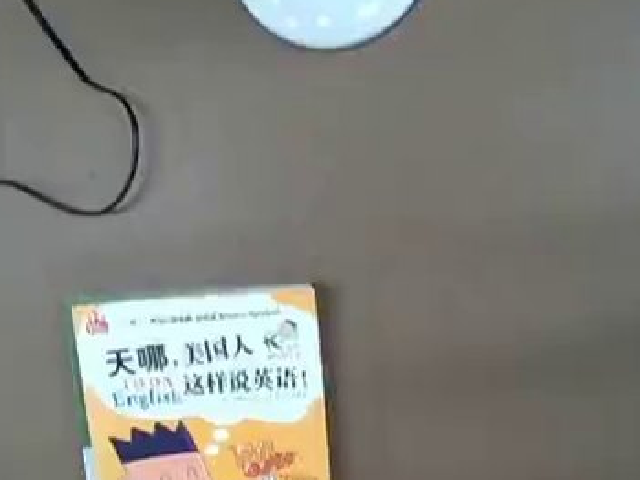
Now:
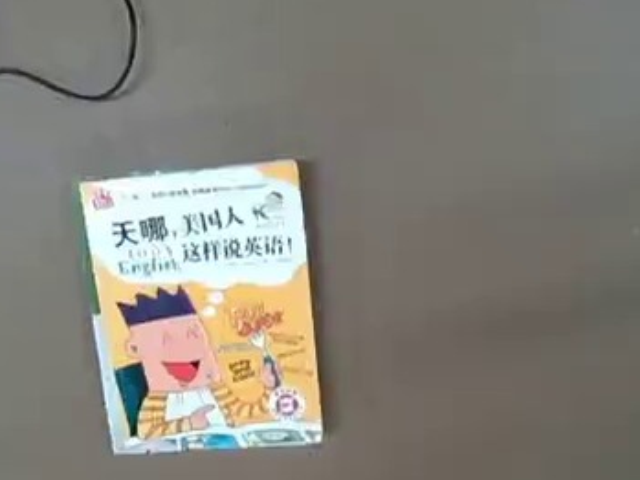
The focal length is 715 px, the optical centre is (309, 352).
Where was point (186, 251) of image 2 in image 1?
[187, 383]
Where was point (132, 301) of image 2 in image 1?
[127, 436]
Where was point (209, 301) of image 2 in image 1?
[213, 438]
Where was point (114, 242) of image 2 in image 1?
[108, 371]
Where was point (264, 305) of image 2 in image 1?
[275, 443]
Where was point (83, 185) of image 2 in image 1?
[76, 309]
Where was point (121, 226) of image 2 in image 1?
[117, 354]
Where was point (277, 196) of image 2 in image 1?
[291, 325]
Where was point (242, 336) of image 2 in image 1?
[250, 477]
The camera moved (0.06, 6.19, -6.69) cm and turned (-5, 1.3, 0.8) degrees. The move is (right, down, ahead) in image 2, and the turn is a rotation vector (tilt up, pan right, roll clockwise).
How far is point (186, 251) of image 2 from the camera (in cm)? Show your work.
In image 1: (187, 383)
Lens distortion: small
Without the rotation = (187, 383) rotated by (5, -1.3, -0.8) degrees = (170, 322)
Disparity in y = 322 - 251 = 71 px
Pixels from centre = 322 - 352 = -30 px
Depth = (focal length · move down - pixels from centre · move ahead) / disparity = (715 · 6.19 - (-30) · (-6.69)) / 71 = (4425.85 - 200.7) / 71 = 4225.15 / 71 = 59.5 cm
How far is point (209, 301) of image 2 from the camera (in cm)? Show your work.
In image 1: (213, 438)
Lens distortion: small
Without the rotation = (213, 438) rotated by (5, -1.3, -0.8) degrees = (198, 377)
Disparity in y = 377 - 301 = 76 px
Pixels from centre = 377 - 352 = 25 px
Depth = (focal length · move down - pixels from centre · move ahead) / disparity = (715 · 6.19 - 25 · (-6.69)) / 76 = (4425.85 - (-167.25)) / 76 = 4593.1 / 76 = 60.4 cm
